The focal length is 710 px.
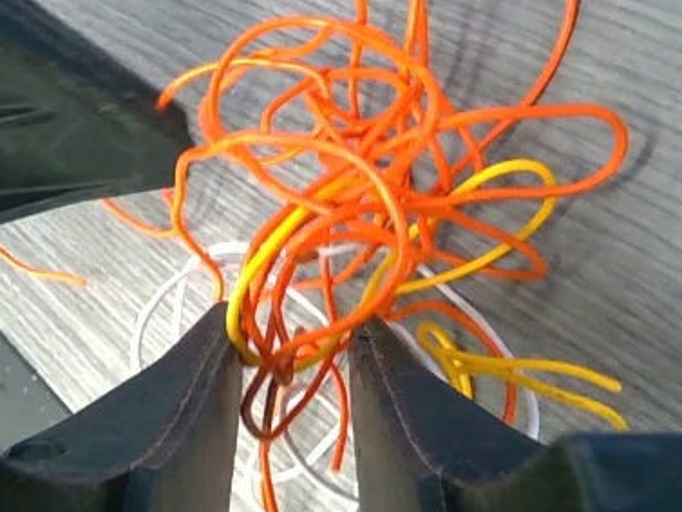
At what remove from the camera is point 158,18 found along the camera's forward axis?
0.664ft

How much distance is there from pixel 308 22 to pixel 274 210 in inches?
1.90

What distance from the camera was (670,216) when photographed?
0.433 feet

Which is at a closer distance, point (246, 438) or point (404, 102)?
point (404, 102)

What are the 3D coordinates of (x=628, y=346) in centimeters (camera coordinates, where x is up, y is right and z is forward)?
(-1.7, 5.5, 13.7)

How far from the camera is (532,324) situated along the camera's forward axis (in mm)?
148

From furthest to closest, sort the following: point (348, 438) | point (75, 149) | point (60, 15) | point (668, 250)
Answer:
point (60, 15), point (348, 438), point (75, 149), point (668, 250)

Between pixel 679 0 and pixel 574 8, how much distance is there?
0.060ft

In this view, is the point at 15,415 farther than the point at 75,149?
Yes

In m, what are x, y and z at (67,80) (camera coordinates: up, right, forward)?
(0.036, -0.056, 0.141)

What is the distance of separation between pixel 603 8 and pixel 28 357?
0.215 metres

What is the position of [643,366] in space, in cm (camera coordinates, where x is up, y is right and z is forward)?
(-2.1, 5.7, 13.6)

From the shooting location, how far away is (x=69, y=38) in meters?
0.149

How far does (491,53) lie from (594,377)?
0.069 metres

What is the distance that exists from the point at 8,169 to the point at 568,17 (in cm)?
12.1

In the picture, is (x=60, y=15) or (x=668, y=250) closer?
(x=668, y=250)

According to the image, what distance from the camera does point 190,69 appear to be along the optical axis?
197 millimetres

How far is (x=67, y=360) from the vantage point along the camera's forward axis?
236mm

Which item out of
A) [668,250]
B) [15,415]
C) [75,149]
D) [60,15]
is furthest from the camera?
[15,415]

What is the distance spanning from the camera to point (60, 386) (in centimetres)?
23.9

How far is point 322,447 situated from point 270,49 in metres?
0.101

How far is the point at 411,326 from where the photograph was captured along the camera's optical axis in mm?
162

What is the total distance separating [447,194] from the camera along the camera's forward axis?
14.2cm
